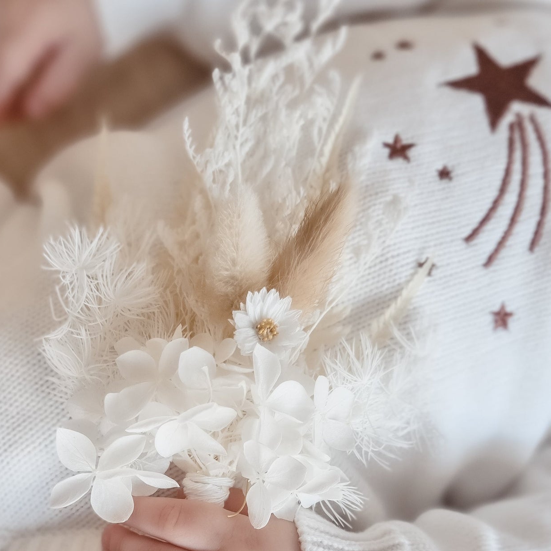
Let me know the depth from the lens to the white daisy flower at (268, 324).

roughly 0.240 m

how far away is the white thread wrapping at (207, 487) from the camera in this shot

roughly 0.265 m

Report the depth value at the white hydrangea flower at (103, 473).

roughly 0.244 m

